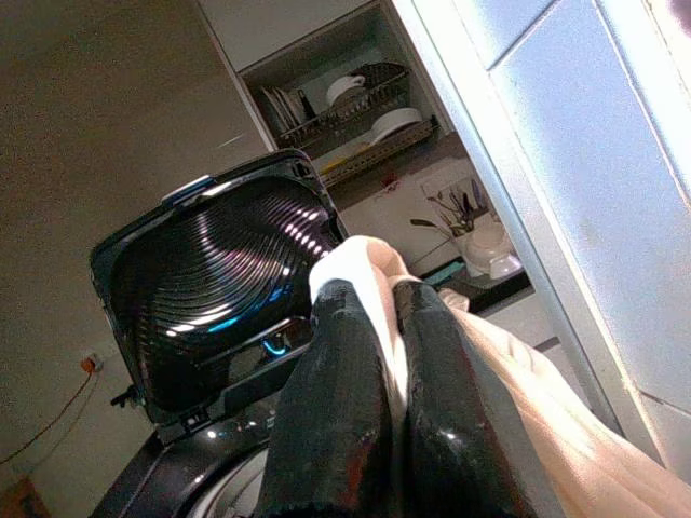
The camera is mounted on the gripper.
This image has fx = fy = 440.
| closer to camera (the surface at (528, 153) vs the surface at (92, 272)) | surface at (528, 153) |
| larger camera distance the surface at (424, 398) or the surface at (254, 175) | surface at (254, 175) |
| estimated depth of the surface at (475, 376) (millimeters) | 65 |
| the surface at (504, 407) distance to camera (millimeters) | 63 |
